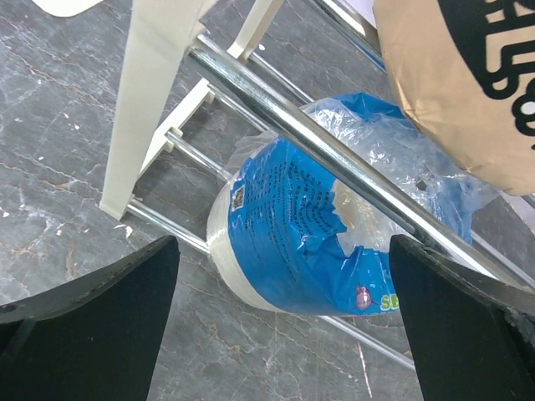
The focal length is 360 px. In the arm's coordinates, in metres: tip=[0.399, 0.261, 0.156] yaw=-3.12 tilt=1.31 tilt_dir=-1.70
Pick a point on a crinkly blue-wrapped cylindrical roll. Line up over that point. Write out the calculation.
Crinkly blue-wrapped cylindrical roll: at (293, 233)
Going straight down, the gripper lands at: (258, 255)
Offset right in the picture ≈ 0.004 m
Offset up in the picture ≈ 0.005 m
Picture right, in the arm's axes = (cos(yaw), sin(yaw)) = (cos(-3.12), sin(-3.12)) = (-1.000, -0.022)
Picture up, in the arm's axes = (-sin(yaw), cos(yaw)) = (0.022, -1.000)
Move = offset right * picture right + offset up * picture up = 0.004 * (-1.000, -0.022) + 0.005 * (0.022, -1.000) = (-0.004, -0.005) m
Target = tip + move = (0.399, 0.261) + (-0.004, -0.005) = (0.395, 0.256) m
Distance to move = sqrt((-0.004)^2 + (-0.005)^2) = 0.006 m
Lined up before moving (within 0.02 m)? 0.006 < 0.02, so yes
